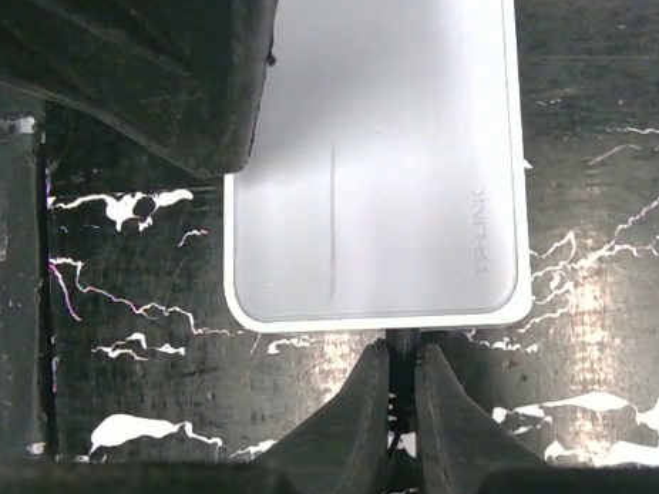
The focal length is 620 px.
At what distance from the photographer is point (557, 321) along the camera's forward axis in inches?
6.15

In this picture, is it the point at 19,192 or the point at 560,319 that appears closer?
the point at 560,319

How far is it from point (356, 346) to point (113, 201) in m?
0.083

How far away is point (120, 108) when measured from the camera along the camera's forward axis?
0.368ft

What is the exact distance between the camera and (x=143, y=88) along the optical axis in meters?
0.106

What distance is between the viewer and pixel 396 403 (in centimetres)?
16.4

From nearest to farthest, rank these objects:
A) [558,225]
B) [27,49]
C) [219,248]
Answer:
1. [27,49]
2. [558,225]
3. [219,248]

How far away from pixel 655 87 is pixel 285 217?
0.336 feet

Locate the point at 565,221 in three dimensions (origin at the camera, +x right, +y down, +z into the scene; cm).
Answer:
(6.3, -0.7, 15.8)

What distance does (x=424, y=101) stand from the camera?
14.3 centimetres

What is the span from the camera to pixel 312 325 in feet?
0.482

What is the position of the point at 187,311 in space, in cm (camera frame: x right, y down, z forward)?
(-3.9, 1.8, 18.1)

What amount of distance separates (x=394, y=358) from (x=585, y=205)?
65mm

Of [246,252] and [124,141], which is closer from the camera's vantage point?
[246,252]

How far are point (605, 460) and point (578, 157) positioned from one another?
3.16 inches

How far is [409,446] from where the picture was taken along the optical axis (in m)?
0.163

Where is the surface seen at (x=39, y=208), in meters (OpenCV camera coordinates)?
(-0.085, -0.011, 0.196)

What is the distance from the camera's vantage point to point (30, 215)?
0.646ft

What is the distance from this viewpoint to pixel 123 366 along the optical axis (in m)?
0.184

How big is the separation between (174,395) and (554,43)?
0.143 metres

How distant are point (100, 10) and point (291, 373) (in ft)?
0.357

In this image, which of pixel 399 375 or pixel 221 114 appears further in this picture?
pixel 399 375

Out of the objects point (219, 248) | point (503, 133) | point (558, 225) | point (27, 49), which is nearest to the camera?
point (27, 49)
